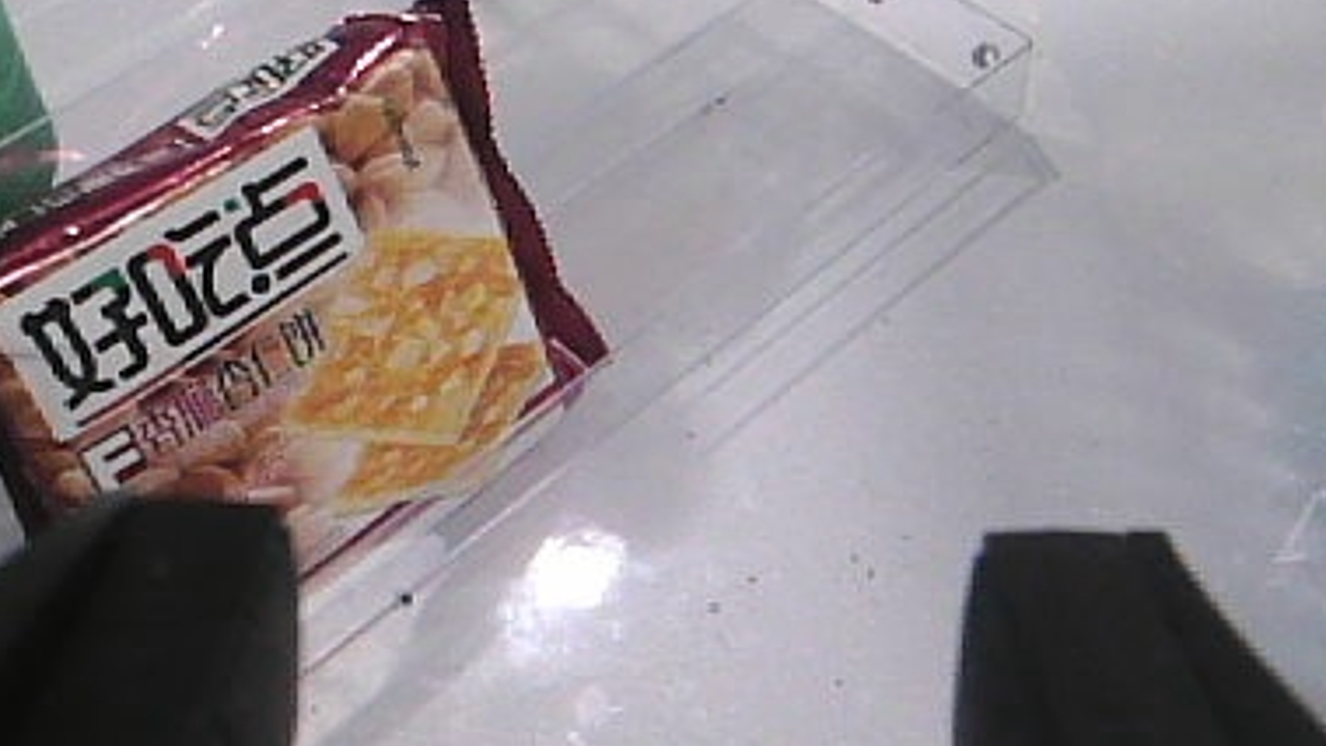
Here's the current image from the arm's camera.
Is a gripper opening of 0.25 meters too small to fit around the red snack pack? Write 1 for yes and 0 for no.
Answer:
0
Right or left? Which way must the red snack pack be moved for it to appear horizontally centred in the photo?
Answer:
right
